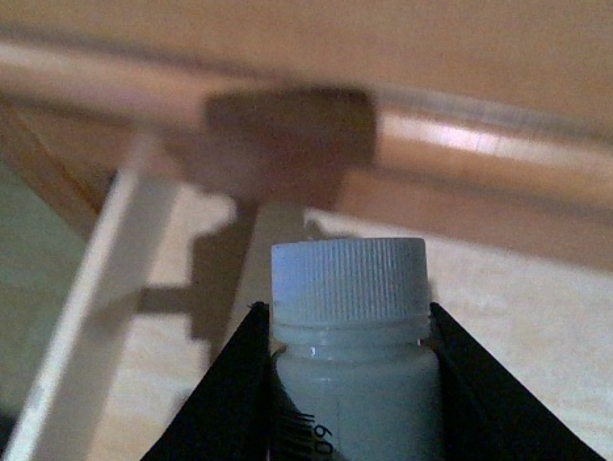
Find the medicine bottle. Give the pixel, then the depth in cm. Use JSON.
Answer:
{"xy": [351, 390], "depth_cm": 7.7}

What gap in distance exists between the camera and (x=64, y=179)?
26.2 centimetres

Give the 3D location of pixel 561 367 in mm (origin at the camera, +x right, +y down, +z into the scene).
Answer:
(151, 81, 313)

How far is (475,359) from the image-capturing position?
81mm

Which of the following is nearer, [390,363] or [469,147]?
[390,363]

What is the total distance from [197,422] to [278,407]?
0.051 feet

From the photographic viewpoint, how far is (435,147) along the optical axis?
0.141 metres

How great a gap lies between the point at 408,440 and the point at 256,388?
0.024m

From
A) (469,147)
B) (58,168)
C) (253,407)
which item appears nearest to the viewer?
(253,407)

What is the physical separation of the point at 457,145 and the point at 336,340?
7.9 centimetres

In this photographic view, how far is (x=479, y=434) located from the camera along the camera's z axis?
0.242 feet

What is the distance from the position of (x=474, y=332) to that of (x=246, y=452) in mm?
276

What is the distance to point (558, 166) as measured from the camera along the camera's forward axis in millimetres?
136

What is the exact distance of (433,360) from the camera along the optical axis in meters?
0.083

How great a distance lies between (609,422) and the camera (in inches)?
11.91

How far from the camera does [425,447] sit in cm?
7.9

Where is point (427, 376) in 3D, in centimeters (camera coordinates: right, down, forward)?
(1.8, 2.2, 8.0)

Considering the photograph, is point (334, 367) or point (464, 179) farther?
point (464, 179)
